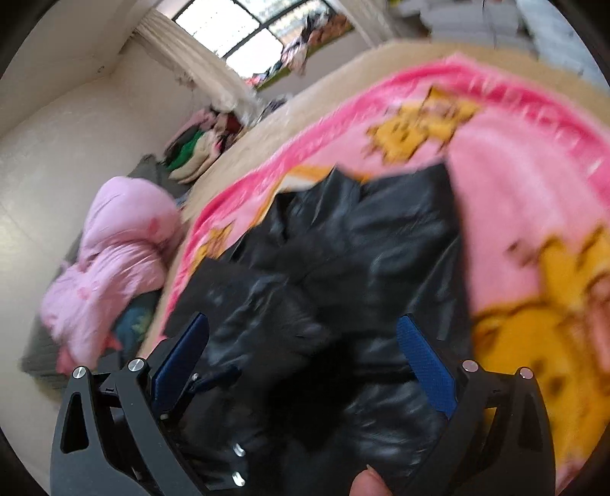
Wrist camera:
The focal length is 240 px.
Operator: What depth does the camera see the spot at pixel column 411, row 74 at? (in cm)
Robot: 40 cm
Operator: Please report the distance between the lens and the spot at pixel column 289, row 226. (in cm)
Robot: 36 cm
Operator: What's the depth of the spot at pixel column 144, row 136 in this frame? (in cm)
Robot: 202 cm
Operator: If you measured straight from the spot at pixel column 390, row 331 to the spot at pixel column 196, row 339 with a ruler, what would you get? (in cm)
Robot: 14 cm
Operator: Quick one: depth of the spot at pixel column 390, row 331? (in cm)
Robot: 17 cm
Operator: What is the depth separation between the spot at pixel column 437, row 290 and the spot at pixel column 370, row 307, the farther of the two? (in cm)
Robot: 3 cm
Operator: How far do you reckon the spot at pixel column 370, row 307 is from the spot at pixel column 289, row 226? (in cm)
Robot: 21 cm
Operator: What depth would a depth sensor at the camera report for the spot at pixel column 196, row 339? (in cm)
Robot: 10 cm
